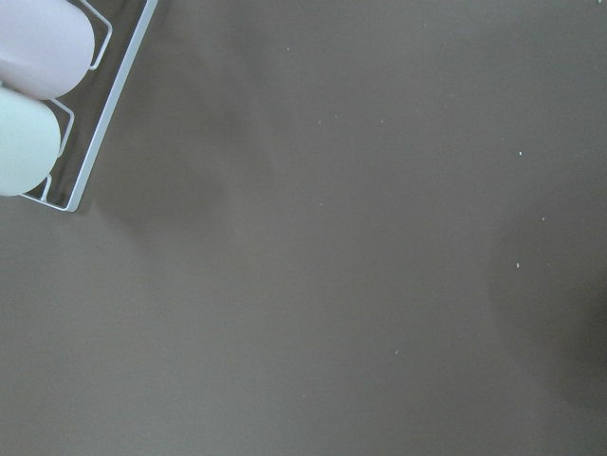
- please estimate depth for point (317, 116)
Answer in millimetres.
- 398 millimetres.
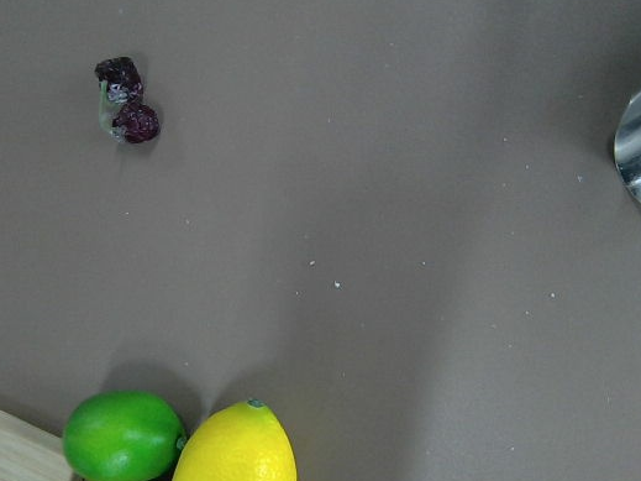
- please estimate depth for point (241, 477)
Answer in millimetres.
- 290 millimetres.
